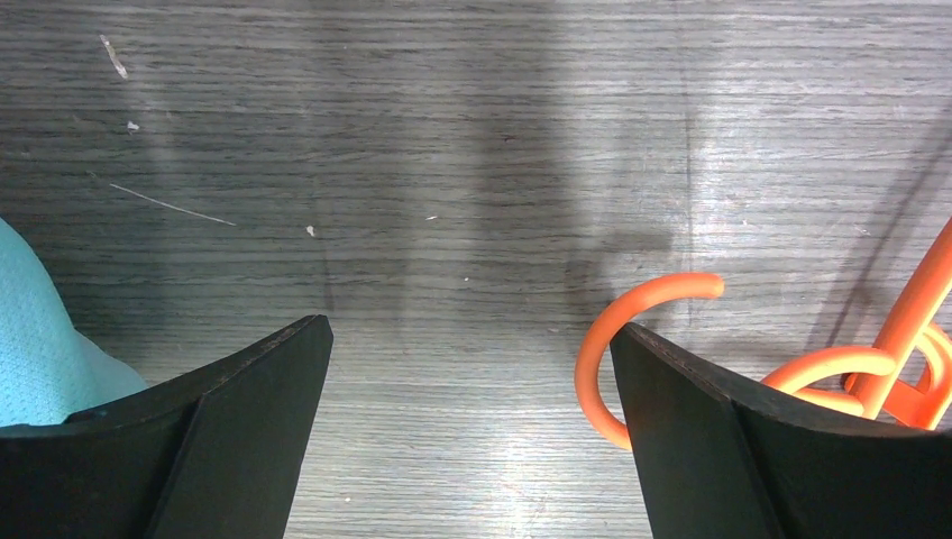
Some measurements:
<question>How far to the side of the end effector does the orange hook @ column 614, row 318 lie? Use millimetres.</question>
<answer>right by 43mm</answer>
